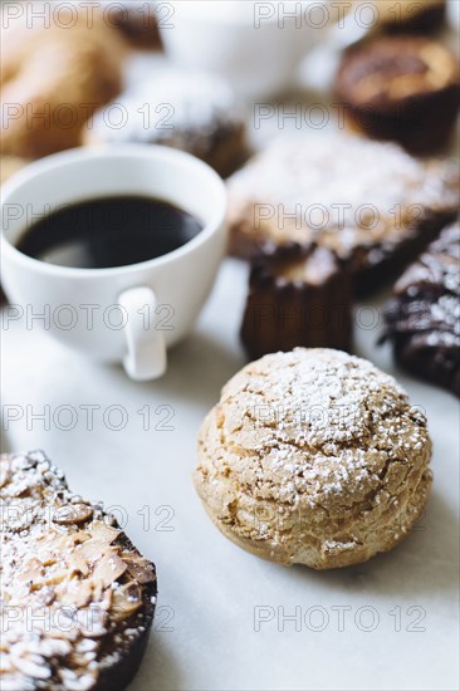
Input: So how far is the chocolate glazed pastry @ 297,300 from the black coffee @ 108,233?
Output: 78 mm.
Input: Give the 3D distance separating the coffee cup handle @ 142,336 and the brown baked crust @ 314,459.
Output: 83 mm.
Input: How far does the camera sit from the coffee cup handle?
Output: 492 mm.
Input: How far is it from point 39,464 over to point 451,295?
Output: 161 mm.
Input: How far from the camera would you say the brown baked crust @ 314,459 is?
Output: 448 mm.
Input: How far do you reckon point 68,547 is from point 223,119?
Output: 241 mm.
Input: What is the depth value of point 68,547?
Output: 438 mm.
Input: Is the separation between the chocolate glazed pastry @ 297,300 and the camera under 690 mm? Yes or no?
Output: Yes.
